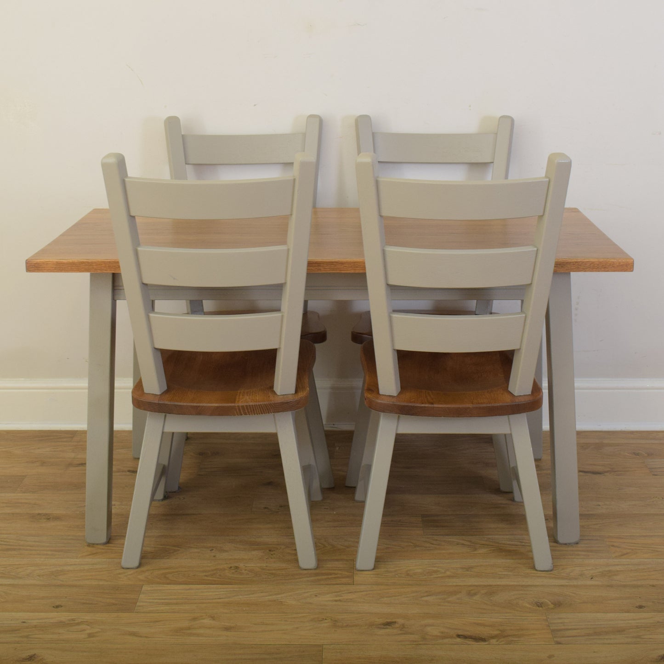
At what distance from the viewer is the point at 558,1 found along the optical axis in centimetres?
186

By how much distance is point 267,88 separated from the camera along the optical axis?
6.38ft

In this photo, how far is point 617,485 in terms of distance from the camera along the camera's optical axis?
76.2 inches

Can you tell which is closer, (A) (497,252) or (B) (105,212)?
(A) (497,252)

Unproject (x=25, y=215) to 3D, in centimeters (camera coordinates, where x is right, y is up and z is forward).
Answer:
(-89, 34, 207)

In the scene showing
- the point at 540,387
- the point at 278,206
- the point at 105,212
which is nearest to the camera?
the point at 278,206

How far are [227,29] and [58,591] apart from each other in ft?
4.73

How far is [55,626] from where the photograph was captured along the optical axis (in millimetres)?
1438

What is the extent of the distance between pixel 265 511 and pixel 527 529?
649mm

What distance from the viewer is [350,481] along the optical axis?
1.93 meters

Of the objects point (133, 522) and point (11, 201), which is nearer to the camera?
point (133, 522)

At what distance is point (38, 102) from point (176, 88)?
1.25 ft

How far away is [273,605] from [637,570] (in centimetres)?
81

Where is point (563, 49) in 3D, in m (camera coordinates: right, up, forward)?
(0.62, 0.75, 1.90)

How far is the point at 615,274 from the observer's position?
212cm

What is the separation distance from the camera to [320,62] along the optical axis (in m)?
1.92

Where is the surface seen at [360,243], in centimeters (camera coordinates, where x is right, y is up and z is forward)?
(6, 19, 157)

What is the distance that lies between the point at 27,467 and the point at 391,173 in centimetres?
133

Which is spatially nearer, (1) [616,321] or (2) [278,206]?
(2) [278,206]

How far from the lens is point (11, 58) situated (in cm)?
192

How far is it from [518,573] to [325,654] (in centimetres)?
49

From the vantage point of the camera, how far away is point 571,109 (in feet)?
6.40

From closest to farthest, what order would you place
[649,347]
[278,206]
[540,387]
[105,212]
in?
1. [278,206]
2. [540,387]
3. [105,212]
4. [649,347]
